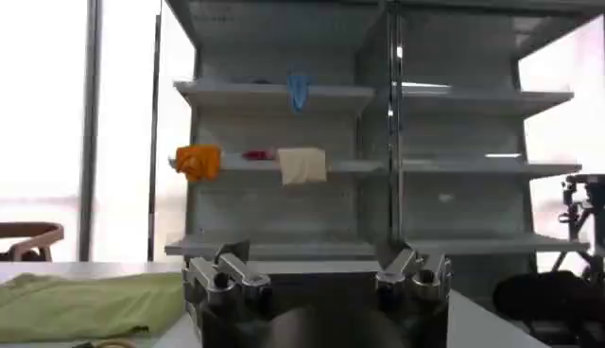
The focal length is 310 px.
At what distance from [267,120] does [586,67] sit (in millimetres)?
1820

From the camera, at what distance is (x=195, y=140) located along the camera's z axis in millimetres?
1712

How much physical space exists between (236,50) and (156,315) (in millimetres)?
1617

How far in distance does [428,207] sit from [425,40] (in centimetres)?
83.3

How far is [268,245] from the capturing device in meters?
1.353

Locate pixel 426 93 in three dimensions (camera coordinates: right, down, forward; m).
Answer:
(0.513, -0.369, 1.327)

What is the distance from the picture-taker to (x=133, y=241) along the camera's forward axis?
1.881 meters

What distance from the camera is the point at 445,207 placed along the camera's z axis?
168.3 cm

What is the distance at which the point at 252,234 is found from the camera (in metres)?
1.603

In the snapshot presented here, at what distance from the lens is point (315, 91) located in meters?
1.397

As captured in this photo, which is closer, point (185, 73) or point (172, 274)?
point (172, 274)

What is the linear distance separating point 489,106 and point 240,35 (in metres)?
1.308

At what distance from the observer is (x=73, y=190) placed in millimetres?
1890

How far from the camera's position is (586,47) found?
174.3cm

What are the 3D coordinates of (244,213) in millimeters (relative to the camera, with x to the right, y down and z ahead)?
(-333, 178, 1688)

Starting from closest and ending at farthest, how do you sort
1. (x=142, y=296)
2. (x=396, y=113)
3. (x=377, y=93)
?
(x=142, y=296) → (x=396, y=113) → (x=377, y=93)

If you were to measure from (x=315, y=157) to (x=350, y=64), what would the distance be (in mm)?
737

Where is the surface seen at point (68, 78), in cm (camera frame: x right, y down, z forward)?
(-145.9, -62.0, 190.2)

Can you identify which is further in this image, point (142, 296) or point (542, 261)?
point (542, 261)

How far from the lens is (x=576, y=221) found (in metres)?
1.606

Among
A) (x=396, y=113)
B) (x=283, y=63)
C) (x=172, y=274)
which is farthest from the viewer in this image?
(x=283, y=63)

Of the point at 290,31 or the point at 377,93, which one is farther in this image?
the point at 290,31

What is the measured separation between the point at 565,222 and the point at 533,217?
6.18 inches
